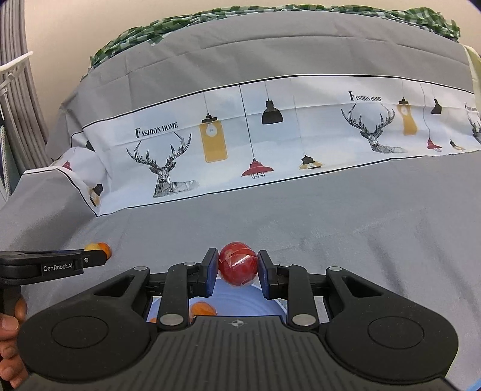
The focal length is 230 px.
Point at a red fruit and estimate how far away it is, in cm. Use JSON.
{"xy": [238, 267], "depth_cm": 12.7}
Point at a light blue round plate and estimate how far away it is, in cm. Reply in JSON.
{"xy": [237, 304], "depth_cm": 27.4}
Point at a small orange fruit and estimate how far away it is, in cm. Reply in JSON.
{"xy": [200, 308], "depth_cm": 23.8}
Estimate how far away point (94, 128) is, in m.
0.558
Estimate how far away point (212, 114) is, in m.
0.583
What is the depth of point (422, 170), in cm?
44.2
